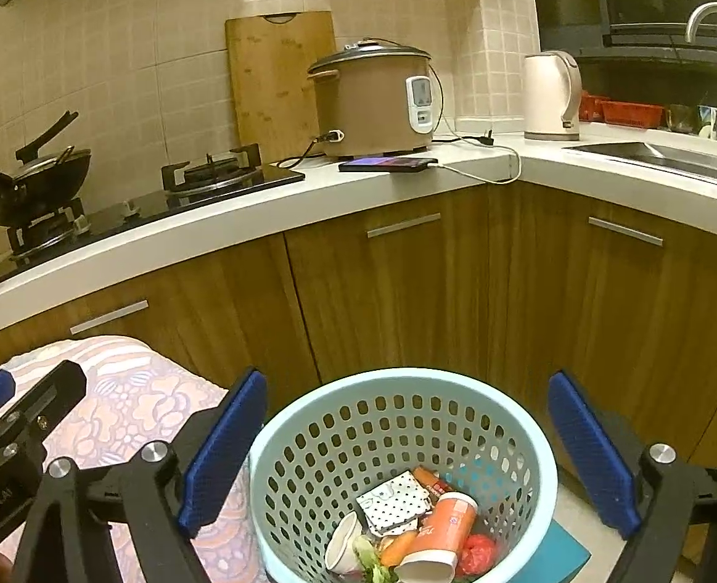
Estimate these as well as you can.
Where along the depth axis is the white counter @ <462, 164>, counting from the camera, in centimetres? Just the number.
60.9
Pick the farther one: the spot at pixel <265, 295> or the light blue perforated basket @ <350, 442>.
spot at pixel <265, 295>
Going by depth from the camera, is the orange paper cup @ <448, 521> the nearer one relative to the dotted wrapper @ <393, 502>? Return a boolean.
True
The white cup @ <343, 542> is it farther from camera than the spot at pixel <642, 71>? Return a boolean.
False
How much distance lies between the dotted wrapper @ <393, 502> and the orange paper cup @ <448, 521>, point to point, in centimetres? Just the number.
8.5
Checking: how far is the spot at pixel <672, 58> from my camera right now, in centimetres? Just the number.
63.3
